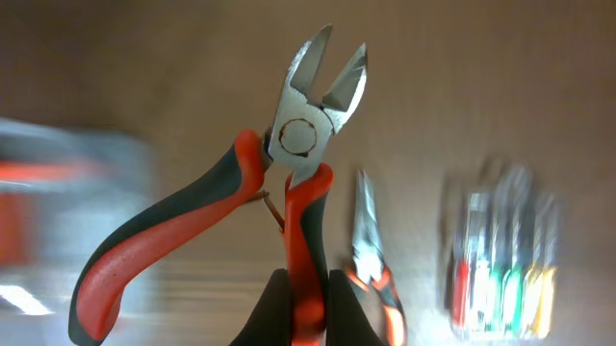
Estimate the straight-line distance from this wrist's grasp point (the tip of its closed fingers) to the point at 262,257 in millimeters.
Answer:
176

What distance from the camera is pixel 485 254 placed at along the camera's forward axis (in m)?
0.250

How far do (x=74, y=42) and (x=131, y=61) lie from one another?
4.7cm

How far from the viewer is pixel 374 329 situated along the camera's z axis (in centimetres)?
26.8

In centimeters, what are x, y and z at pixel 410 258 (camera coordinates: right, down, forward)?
(8.7, 7.1, 25.8)

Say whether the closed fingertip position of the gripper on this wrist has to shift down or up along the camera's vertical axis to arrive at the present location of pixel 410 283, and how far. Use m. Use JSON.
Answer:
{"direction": "down", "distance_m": 0.058}

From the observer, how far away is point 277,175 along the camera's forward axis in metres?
0.252

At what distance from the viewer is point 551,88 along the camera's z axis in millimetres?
234

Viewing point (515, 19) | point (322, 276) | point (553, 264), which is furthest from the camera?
point (553, 264)

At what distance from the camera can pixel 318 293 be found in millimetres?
82

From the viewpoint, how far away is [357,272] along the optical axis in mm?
261

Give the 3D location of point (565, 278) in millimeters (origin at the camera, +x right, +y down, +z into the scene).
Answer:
(215, 88, 255)

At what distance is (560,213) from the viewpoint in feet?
0.812

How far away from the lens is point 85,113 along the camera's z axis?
0.251m

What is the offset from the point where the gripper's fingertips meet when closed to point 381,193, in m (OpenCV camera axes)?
(0.061, -0.017, 0.156)

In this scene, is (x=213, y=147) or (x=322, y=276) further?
(x=213, y=147)

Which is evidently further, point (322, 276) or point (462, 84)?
point (462, 84)

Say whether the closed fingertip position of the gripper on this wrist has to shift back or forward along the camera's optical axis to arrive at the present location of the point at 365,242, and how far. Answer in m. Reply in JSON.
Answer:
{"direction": "forward", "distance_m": 0.162}

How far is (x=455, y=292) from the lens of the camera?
25.6cm

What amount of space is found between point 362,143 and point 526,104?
128mm

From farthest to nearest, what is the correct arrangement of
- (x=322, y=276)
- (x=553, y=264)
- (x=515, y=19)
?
(x=553, y=264), (x=515, y=19), (x=322, y=276)

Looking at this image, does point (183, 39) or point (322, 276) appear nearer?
point (322, 276)

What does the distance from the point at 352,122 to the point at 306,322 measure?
185mm

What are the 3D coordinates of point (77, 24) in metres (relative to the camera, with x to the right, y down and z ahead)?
(-0.178, -0.116, 0.242)

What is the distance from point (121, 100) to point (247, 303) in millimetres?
198

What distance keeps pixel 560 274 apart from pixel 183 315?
321 mm

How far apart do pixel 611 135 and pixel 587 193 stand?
47 mm
